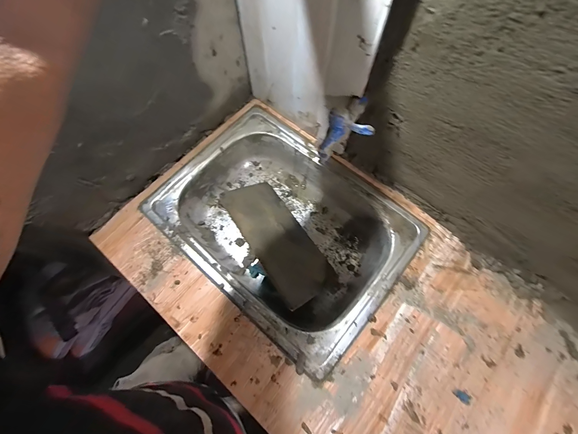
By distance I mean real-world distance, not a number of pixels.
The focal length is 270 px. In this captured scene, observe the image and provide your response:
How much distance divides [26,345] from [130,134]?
1266 mm

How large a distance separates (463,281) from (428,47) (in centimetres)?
43.5

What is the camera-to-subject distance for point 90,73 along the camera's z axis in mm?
387

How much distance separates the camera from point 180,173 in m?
0.640

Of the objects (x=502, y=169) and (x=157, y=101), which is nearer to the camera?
(x=502, y=169)

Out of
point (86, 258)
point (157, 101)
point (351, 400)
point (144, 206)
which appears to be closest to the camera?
point (351, 400)

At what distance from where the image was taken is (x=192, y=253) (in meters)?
0.563

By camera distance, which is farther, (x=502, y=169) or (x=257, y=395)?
(x=257, y=395)

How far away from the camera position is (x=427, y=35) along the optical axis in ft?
1.146

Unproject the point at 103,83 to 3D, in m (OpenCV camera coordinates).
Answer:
(-0.288, -0.207, 0.413)

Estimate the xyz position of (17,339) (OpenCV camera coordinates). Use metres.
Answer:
(-1.134, 0.511, 1.112)

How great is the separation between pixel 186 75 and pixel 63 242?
970mm

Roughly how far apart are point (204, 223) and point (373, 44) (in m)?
0.547

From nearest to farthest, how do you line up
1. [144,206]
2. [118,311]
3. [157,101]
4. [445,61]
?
[445,61] < [157,101] < [144,206] < [118,311]

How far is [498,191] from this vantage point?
0.445 m

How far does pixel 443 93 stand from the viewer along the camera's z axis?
39.1 cm

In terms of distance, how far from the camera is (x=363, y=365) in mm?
484

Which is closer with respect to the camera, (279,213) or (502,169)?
(502,169)

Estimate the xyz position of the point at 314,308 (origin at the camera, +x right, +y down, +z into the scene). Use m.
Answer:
(0.061, 0.217, 0.634)

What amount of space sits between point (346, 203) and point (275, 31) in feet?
1.350

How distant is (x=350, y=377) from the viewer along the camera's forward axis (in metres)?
0.478

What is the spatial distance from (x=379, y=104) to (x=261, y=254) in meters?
0.388

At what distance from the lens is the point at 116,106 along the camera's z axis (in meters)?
0.454
